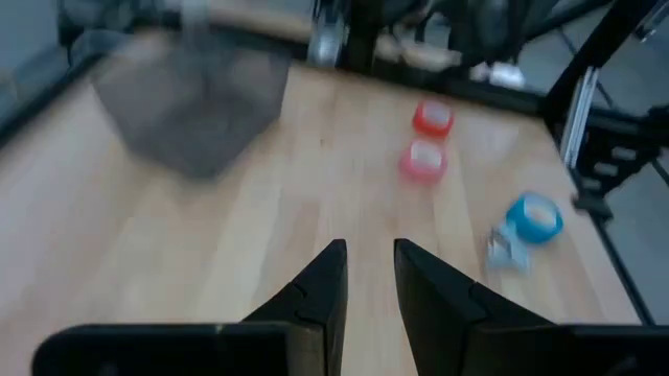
Operator: Toward which side of the photo does the grey bin at (191, 100) have to be moved to sit in line with the gripper?
Robot: right
Operator: Getting the blue tape roll at (533, 213) to the grey bin at (191, 100) means moving it which way on screen, right or left?
Robot: left
Operator: To move away from the grey bin at (191, 100), should the gripper go up or down in the image?
Robot: down
Operator: Image-space vertical direction needed to move the blue tape roll at (533, 213) onto the grey bin at (191, 100): up or down?
Robot: up
Operator: Will moving the gripper forward by 400 millimeters overshoot the blue tape roll at (533, 213) at the fingertips? True or false?
Robot: true
